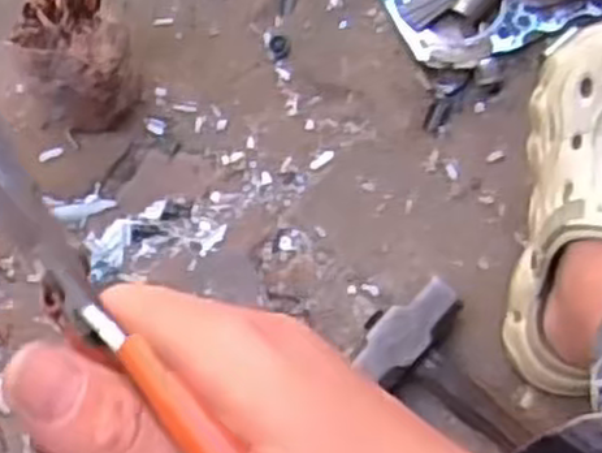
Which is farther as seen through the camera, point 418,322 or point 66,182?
point 66,182

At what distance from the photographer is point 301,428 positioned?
0.720 feet

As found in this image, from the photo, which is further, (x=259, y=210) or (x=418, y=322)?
(x=259, y=210)

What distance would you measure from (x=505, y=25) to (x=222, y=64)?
0.744 feet

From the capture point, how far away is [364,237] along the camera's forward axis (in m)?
0.795

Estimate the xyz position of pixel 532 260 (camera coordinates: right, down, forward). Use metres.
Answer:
(0.159, 0.024, 0.720)

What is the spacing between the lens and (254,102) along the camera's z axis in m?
0.824

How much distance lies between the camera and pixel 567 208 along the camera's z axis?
67.7 centimetres

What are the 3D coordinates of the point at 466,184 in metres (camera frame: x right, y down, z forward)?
(0.127, -0.033, 0.798)

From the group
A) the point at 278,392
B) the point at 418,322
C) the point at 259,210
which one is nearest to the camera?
the point at 278,392

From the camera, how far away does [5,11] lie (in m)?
0.842

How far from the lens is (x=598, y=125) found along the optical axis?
67.7 cm

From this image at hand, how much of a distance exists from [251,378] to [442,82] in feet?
2.027

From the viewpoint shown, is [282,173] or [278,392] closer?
[278,392]

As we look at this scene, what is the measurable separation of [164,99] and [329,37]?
0.475 feet

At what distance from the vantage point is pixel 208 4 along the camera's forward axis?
33.24 inches

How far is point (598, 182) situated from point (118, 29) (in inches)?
14.18

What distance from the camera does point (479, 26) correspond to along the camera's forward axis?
0.811 m

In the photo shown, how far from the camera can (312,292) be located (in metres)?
0.788

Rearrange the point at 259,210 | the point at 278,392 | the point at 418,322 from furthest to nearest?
the point at 259,210 → the point at 418,322 → the point at 278,392

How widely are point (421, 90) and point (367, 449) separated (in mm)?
616

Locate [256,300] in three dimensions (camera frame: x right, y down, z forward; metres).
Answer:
(-0.034, 0.055, 0.749)
